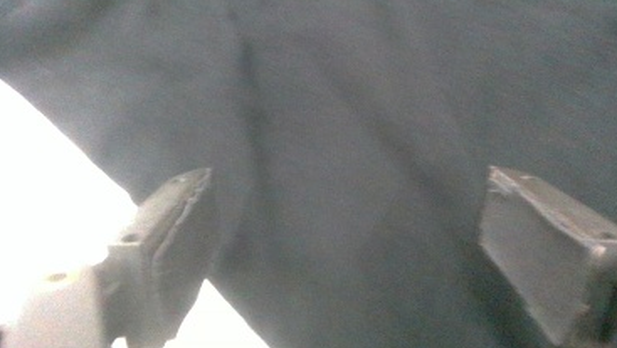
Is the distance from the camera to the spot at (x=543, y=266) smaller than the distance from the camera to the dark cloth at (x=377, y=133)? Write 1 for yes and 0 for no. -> 1
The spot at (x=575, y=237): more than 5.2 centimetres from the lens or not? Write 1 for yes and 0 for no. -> 1
